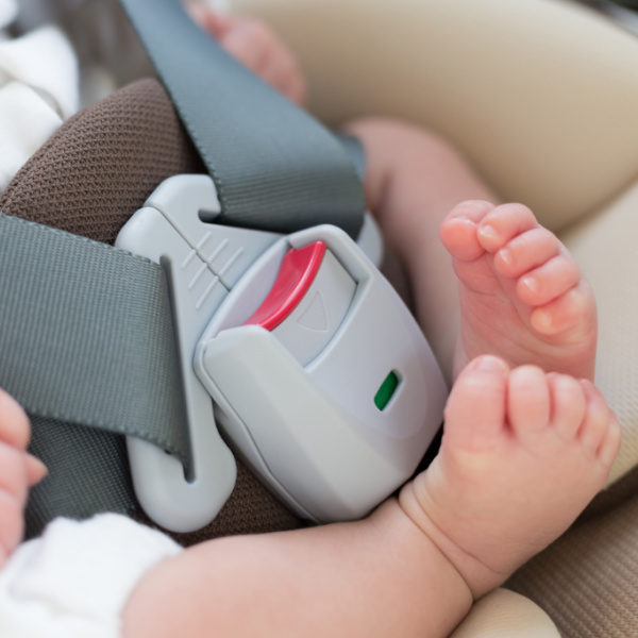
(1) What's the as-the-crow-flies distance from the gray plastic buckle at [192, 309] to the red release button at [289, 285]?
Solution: 2.3 cm
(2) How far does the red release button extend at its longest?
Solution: 2.2 cm
